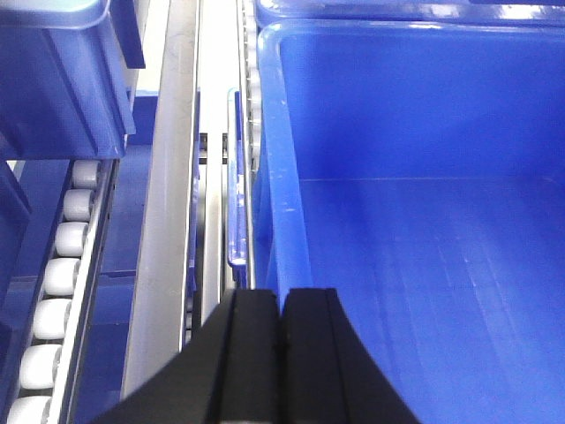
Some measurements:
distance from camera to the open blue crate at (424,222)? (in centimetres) Its depth is about 40.9 cm.
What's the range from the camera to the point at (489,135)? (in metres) The camera is 0.404 m from the point at (489,135).
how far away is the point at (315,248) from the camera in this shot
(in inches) The depth is 15.0 in.
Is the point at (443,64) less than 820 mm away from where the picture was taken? Yes.
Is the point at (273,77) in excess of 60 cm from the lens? No.
